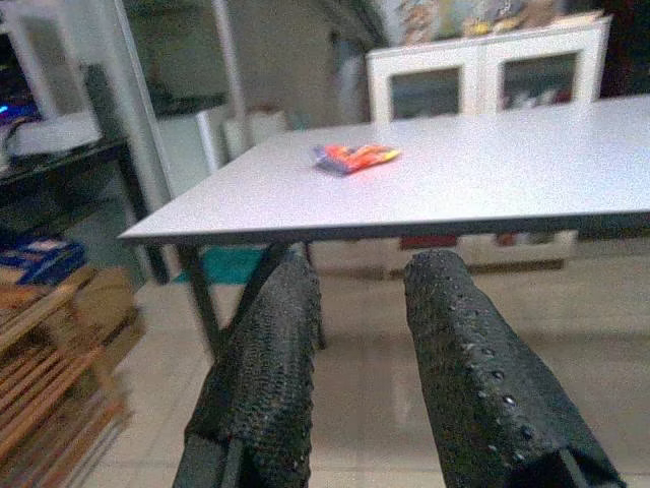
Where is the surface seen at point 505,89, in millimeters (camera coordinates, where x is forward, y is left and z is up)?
(1275, -547, 475)

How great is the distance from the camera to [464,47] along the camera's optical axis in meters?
1.20

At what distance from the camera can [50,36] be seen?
1.16 metres

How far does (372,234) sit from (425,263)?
0.37 meters

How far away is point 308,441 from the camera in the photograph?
0.07 meters

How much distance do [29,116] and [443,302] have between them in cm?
148.8

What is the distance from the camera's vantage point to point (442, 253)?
9.6 cm

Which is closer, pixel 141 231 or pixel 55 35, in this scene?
pixel 141 231

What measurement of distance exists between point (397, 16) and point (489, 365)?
1.56 meters

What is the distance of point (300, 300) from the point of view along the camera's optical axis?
0.262ft

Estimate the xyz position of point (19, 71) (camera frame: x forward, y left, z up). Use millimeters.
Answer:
(1171, 885, 489)

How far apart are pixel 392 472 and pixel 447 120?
759 millimetres

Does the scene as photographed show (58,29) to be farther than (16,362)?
Yes

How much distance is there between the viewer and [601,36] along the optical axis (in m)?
1.14

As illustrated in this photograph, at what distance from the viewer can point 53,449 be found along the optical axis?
950 mm

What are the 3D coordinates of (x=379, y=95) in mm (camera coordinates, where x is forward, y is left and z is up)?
(1275, -155, 458)

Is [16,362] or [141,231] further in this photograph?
[16,362]

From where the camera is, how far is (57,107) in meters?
1.18

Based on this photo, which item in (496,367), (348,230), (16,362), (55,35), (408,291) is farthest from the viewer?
(55,35)

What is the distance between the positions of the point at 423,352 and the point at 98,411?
1.22 m

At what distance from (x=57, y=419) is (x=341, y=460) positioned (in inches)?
27.56

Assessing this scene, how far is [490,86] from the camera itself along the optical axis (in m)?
1.23

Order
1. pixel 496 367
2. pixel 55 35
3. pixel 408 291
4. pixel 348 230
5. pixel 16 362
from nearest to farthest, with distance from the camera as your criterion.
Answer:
pixel 496 367 < pixel 408 291 < pixel 348 230 < pixel 16 362 < pixel 55 35
